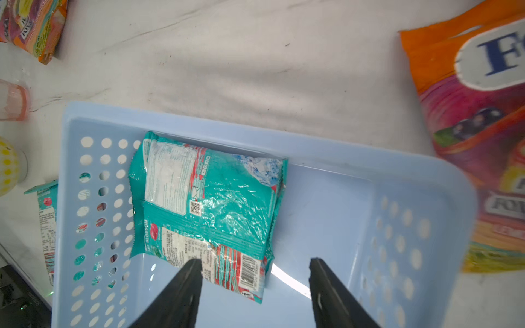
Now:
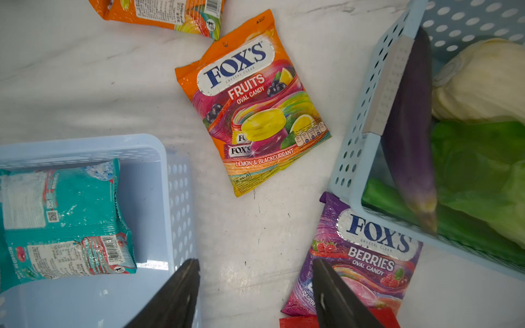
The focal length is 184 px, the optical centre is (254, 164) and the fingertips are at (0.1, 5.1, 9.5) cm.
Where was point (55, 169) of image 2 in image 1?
[205, 148]
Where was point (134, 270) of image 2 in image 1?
[261, 300]
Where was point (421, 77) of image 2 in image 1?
out of view
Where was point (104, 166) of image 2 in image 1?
[265, 164]
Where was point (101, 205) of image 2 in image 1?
[254, 218]
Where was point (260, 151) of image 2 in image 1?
out of view
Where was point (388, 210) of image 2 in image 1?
out of view
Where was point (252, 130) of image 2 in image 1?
out of view
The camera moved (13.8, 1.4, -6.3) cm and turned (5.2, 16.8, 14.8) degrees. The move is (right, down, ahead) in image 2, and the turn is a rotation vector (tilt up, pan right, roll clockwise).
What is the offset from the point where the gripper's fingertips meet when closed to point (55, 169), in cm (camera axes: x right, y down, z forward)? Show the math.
Match in image 1: (205, 148)
Lens distortion: small
Corrected for the turn = (205, 148) rotated by (-5.2, -16.8, -14.8) degrees = (140, 186)
Shift in x = 140 - 55 = 85 px
Pixels from centre = 140 - 254 = -114 px
Depth = (focal length * move right - pixels from centre * move ahead) / shift = (184 * 13.8 - (-114) * (-6.3)) / 85 = (2539.2 - 718.2) / 85 = 1821 / 85 = 21.4 cm
Right of the camera ~ -23.3 cm
Down from the camera ~ 0.6 cm
Offset = (right, down, depth) - fingertips = (-23.3, 0.6, 21.4) - (0.1, 5.1, 9.5) = (-23.4, -4.5, 11.9) cm
If I closed now, would that point be between the fingertips? no
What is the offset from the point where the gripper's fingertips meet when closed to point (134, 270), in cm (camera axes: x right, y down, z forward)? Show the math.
Match in image 1: (261, 300)
Lens distortion: small
Corrected for the turn = (261, 300) rotated by (-5.2, -16.8, -14.8) degrees = (245, 328)
Shift in x = 245 - 134 = 111 px
Pixels from centre = 245 - 254 = -9 px
Depth = (focal length * move right - pixels from centre * move ahead) / shift = (184 * 13.8 - (-9) * (-6.3)) / 111 = (2539.2 - 56.7) / 111 = 2482.5 / 111 = 22.4 cm
Right of the camera ~ -14.7 cm
Down from the camera ~ 12.2 cm
Offset = (right, down, depth) - fingertips = (-14.7, 12.2, 22.4) - (0.1, 5.1, 9.5) = (-14.8, 7.1, 12.9) cm
If I closed now, would that point be between the fingertips? no
